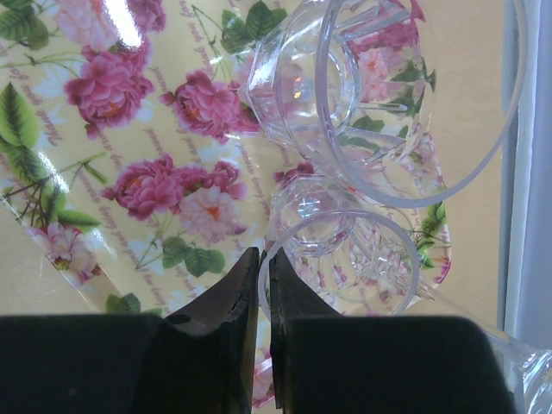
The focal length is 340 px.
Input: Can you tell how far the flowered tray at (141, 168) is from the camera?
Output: 16.5 cm
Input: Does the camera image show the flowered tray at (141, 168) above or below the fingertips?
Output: Above
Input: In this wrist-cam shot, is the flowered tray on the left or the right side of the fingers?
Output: Left
